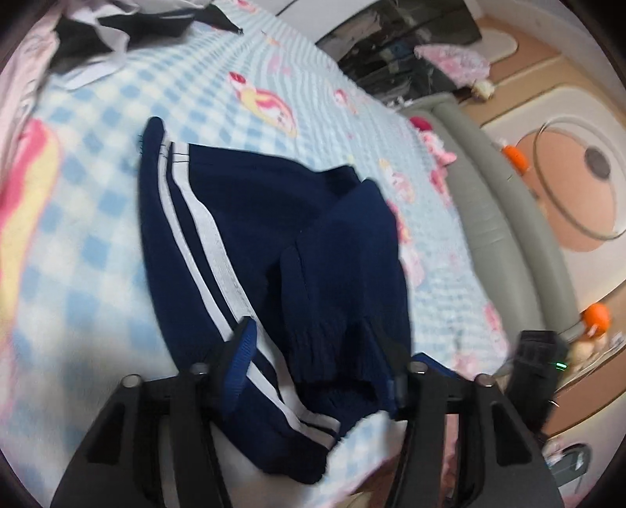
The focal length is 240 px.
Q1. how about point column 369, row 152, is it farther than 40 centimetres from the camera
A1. Yep

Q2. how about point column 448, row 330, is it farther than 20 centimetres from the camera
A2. Yep

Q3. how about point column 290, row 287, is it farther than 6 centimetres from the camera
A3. Yep

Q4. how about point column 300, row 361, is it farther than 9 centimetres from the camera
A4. Yep

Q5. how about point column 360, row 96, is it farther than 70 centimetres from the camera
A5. Yep

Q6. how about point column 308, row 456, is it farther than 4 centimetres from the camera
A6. Yep

